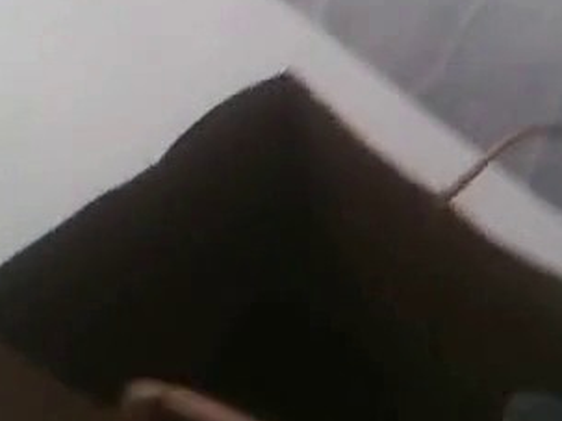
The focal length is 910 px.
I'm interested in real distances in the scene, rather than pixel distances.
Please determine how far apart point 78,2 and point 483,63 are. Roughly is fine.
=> The straight-line distance between point 78,2 and point 483,63 is 367 mm.
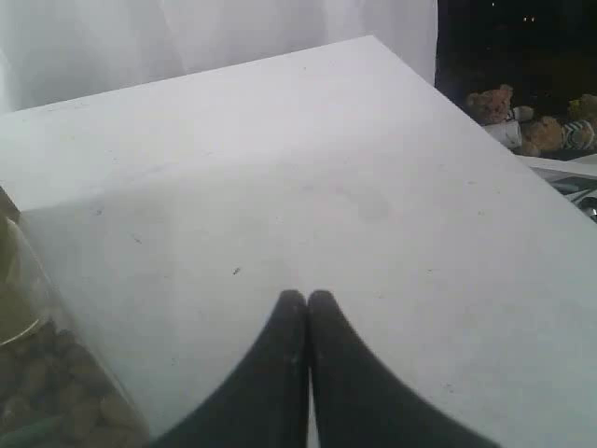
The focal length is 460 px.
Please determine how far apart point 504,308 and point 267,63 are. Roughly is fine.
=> The straight-line distance between point 504,308 and point 267,63 is 540 mm.
